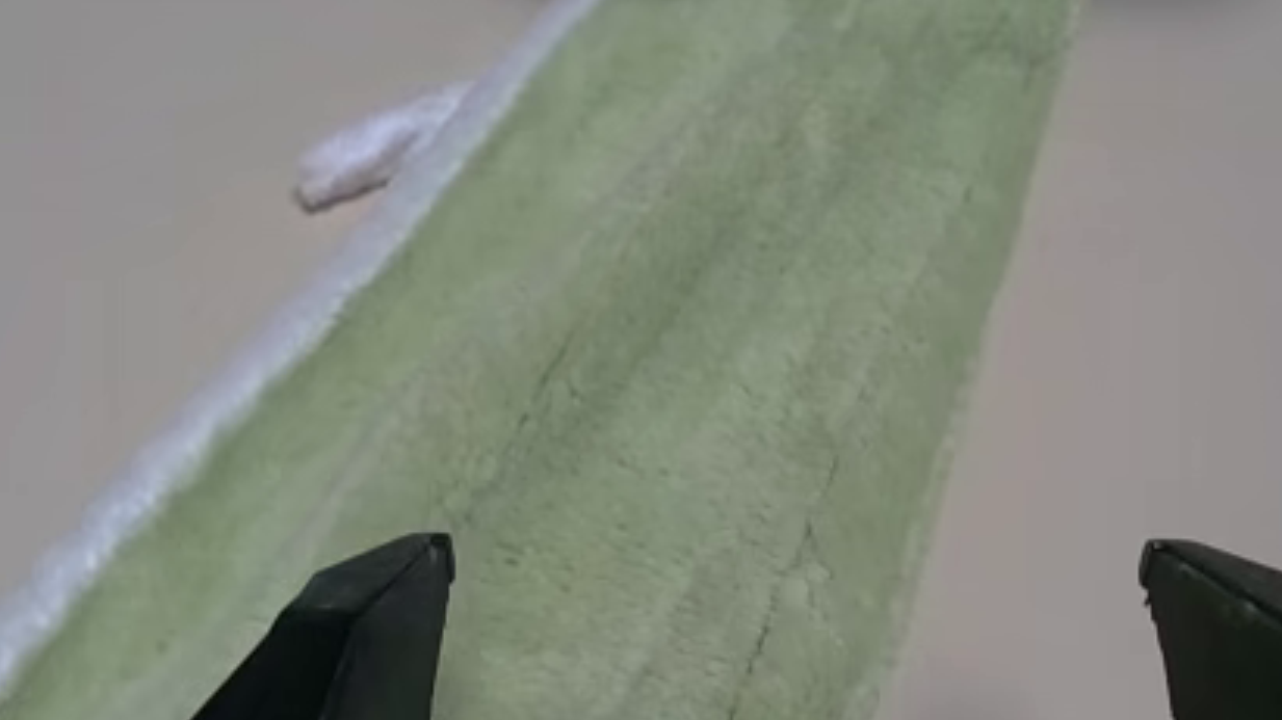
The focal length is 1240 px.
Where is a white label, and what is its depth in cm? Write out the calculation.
Position in the image: (375, 148)
Edges: (294, 189), (447, 119)
Apparent size = √((447 − 294)² + (189 − 119)²) = 168 px
True size ≈ 3.5 cm
Depth = focal length × true size / apparent size = 1240 × 3.5 / 168 = 25.8 cm
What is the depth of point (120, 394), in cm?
21.4
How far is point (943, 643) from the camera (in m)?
0.18
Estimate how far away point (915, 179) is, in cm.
23.6
